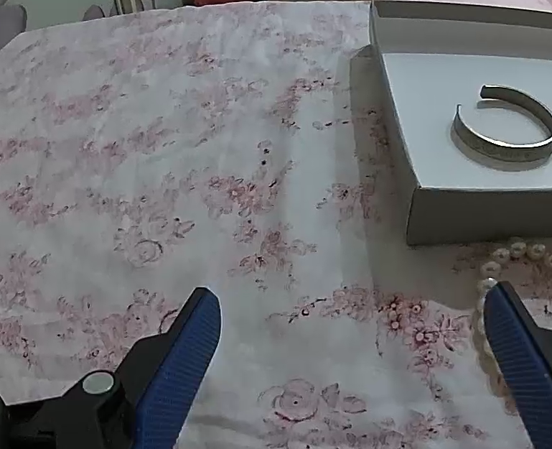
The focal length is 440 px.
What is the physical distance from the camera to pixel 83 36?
1.298 ft

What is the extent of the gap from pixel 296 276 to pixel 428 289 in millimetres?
55

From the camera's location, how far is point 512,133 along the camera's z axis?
232 millimetres

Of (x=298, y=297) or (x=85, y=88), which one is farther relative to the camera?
(x=85, y=88)

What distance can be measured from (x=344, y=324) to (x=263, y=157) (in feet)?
0.355

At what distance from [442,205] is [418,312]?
4.5cm

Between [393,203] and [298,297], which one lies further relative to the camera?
[393,203]

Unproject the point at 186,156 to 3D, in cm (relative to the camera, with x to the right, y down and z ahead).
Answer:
(-5.1, -3.7, 24.7)

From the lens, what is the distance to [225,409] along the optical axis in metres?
0.151

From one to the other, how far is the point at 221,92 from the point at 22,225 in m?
0.155

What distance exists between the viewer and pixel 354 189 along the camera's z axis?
0.710ft

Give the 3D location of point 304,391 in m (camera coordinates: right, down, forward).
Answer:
(0.009, 0.060, 0.152)

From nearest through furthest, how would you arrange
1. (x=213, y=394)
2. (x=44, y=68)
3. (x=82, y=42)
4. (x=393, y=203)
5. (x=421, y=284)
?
(x=213, y=394)
(x=421, y=284)
(x=393, y=203)
(x=44, y=68)
(x=82, y=42)

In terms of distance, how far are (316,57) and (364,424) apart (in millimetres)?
258

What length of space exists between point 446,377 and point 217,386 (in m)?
0.084

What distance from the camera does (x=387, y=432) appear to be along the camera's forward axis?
0.138 meters

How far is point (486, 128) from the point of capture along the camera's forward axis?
0.237 metres

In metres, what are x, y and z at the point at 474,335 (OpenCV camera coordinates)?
(0.076, 0.046, 0.158)

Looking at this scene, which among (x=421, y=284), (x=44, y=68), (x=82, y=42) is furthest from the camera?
(x=82, y=42)

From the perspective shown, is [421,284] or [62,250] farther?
[62,250]

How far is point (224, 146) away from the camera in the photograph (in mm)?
249

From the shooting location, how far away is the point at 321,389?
152mm

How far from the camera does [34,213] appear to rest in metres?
0.228
